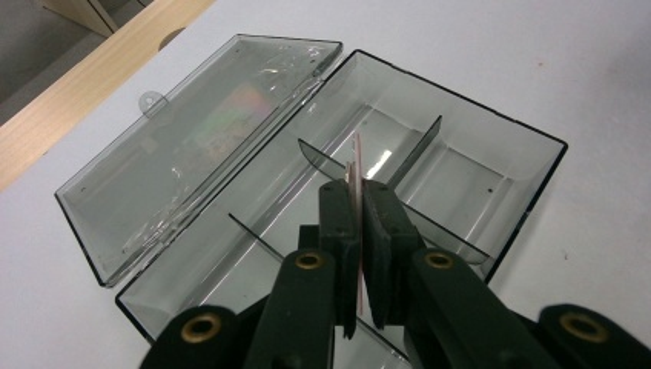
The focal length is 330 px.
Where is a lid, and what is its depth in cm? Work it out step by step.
Location: (137, 196)
Opposite edges: (82, 247), (282, 38)
Apparent size = √((282 − 82)² + (247 − 38)²) = 289 px
Physical size ≈ 18.8 cm
Depth = focal length × physical size ÷ apparent size = 330 × 18.8 ÷ 289 = 21.5 cm
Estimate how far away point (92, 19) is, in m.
1.436
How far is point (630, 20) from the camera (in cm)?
24.0
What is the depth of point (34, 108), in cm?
31.4
